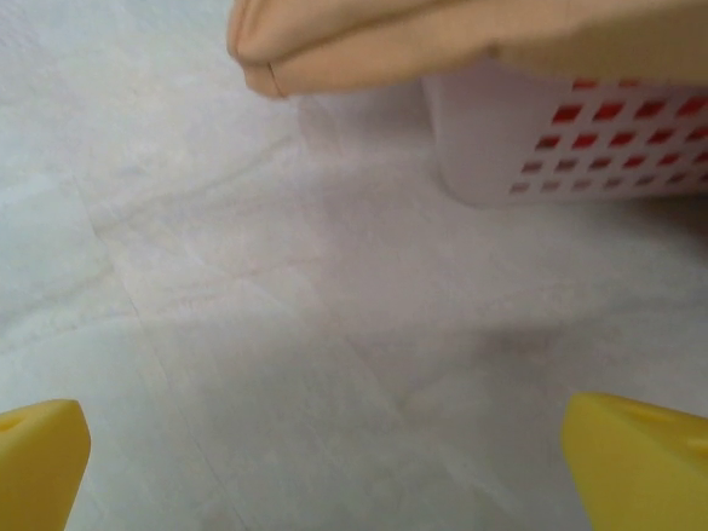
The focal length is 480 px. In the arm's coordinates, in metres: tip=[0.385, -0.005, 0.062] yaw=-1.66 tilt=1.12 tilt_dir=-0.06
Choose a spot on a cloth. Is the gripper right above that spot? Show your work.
Cloth: at (327, 19)
Spot straight below the gripper: (335, 479)
Gap right in the picture ≈ 0.006 m
Gap up in the picture ≈ 0.071 m
Picture right, in the arm's axes = (cos(yaw), sin(yaw)) = (cos(-1.66), sin(-1.66)) = (-0.089, -0.996)
Picture up, in the arm's axes = (-sin(yaw), cos(yaw)) = (0.996, -0.089)
Move = gap right · picture right + gap up · picture up = 0.006 · (-0.089, -0.996) + 0.071 · (0.996, -0.089) = (0.070, -0.012) m
New position = tip + move = (0.385, -0.005) + (0.070, -0.012) = (0.455, -0.017) m
Distance to move = √(0.070² + (-0.012)²) = 0.071 m
Lined up (within 0.02 m)? 0.071 ≥ 0.02, so no
